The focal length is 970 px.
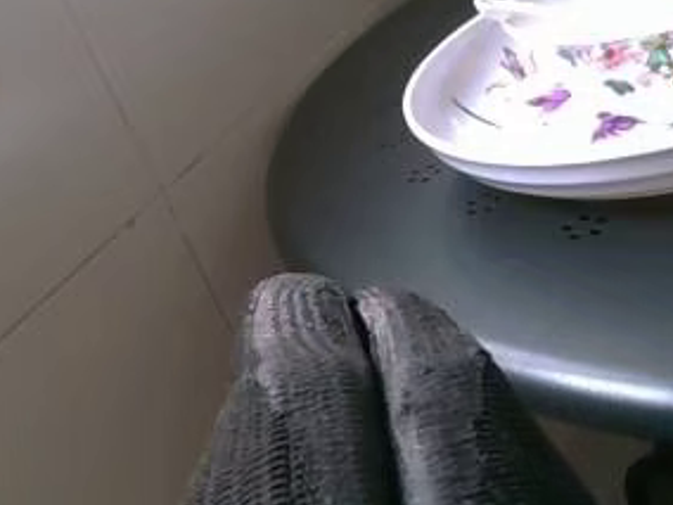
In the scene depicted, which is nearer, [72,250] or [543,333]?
[543,333]

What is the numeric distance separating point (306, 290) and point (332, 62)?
572mm

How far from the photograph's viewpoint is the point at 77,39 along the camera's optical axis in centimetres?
46.0

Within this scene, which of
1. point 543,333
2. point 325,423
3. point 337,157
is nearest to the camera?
point 325,423

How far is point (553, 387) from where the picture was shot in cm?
28.0

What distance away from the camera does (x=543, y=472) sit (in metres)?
0.07

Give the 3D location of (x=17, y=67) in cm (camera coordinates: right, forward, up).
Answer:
(-14.5, 43.1, 8.4)

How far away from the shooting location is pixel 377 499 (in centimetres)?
6.6

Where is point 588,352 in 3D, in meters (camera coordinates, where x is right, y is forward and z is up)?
(0.072, 0.280, -0.028)

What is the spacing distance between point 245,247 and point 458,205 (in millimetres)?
191

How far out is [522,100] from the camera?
0.40m

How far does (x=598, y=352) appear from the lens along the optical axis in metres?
0.28

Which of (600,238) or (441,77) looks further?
(441,77)

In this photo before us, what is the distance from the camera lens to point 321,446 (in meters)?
0.07

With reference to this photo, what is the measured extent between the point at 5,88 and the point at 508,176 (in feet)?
0.76

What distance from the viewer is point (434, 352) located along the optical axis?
7.8 centimetres

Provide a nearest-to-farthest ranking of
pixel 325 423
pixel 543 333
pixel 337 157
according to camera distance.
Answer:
pixel 325 423
pixel 543 333
pixel 337 157

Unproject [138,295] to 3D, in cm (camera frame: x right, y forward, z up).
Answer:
(-9.9, 48.1, -2.1)

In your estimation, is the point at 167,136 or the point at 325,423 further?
the point at 167,136

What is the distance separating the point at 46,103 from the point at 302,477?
0.41 metres

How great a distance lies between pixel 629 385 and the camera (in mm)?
264

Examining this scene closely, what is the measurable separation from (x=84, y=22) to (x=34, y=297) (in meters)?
0.14

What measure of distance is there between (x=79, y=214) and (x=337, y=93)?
189 mm
